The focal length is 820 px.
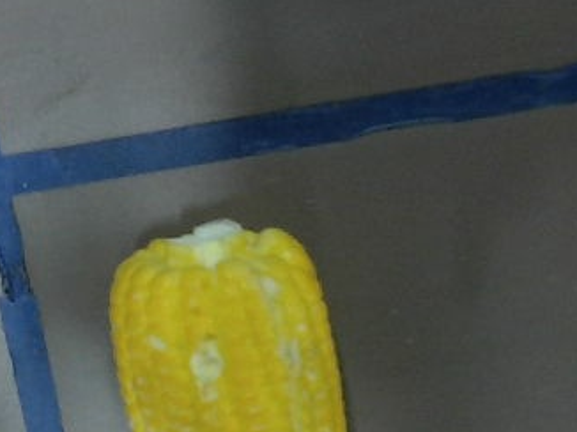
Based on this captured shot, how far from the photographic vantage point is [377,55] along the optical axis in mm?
200

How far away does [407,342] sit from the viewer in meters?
0.214

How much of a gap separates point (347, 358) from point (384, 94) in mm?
67

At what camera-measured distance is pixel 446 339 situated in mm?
215

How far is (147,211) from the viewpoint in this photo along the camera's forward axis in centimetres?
19.8

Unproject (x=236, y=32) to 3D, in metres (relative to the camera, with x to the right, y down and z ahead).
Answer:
(-0.012, -0.042, 0.194)

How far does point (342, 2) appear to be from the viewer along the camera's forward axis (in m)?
0.197

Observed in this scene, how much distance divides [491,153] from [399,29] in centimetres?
3.8

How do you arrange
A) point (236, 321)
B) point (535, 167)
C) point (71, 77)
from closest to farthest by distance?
point (236, 321), point (71, 77), point (535, 167)

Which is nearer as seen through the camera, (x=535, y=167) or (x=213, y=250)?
(x=213, y=250)

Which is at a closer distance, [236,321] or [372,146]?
[236,321]

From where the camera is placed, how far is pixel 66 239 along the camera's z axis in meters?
0.195

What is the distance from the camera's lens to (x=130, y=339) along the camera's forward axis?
6.71 inches

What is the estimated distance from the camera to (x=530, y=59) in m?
0.206

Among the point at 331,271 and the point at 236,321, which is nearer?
the point at 236,321

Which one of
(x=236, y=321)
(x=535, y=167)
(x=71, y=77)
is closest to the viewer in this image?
(x=236, y=321)

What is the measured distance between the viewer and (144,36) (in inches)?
7.53

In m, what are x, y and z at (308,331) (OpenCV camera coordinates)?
(0.004, 0.025, 0.173)

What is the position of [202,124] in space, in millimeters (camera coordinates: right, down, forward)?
(-20, -21, 196)

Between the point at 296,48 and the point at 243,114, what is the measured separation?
0.76 inches

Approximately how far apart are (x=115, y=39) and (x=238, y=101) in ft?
0.103

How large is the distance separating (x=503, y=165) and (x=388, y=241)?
3.4 cm
